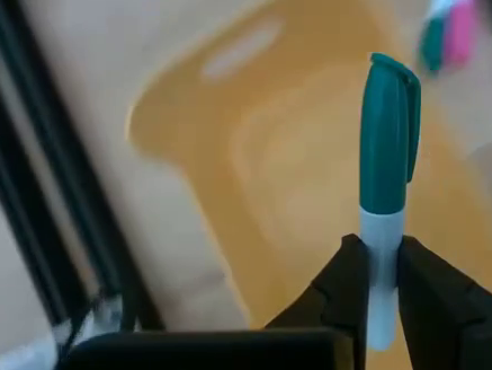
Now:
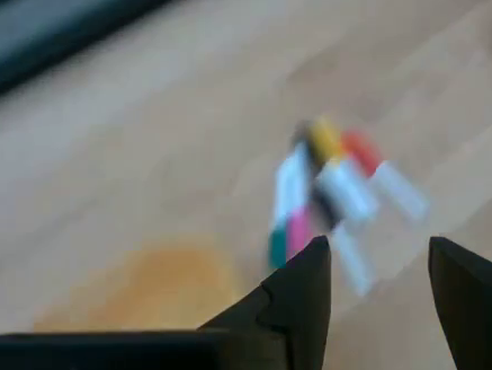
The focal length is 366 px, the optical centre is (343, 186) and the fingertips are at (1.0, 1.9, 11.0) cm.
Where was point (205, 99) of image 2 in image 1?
out of view
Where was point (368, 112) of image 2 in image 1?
out of view
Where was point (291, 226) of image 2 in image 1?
[452, 16]
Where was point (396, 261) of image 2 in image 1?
out of view
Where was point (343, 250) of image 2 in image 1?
out of view
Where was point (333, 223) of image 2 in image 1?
out of view
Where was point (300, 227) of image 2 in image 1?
[465, 18]
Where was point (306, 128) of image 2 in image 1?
out of view
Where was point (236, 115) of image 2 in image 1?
out of view
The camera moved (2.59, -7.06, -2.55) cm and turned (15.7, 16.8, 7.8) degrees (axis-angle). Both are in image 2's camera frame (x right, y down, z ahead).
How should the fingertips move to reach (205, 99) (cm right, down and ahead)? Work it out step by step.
Same point in image 1: out of view, so can't triangulate
Depth by eye: about 29.4 cm
Right of the camera = (x - centre x) * depth / focal length = (205 - 343) * 29.4 / 366 = -11.1 cm
Down from the camera = (y - centre y) * depth / focal length = (99 - 186) * 29.4 / 366 = -7.0 cm
Offset = (right, down, depth) - fingertips = (-11.1, -7.0, 29.4) - (1.0, 1.9, 11.0) = (-12.1, -8.9, 18.4) cm
Would closing now pinch that exact spot? no
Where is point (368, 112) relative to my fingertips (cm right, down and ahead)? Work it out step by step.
Same point in image 1: out of view, so can't triangulate
Depth by eye: about 29.9 cm
Right of the camera = (x - centre x) * depth / focal length = (368 - 343) * 29.9 / 366 = 2.0 cm
Down from the camera = (y - centre y) * depth / focal length = (112 - 186) * 29.9 / 366 = -6.0 cm
Offset = (right, down, depth) - fingertips = (2.0, -6.0, 29.9) - (1.0, 1.9, 11.0) = (1.0, -7.9, 18.9) cm
Would closing now pinch that exact spot? no
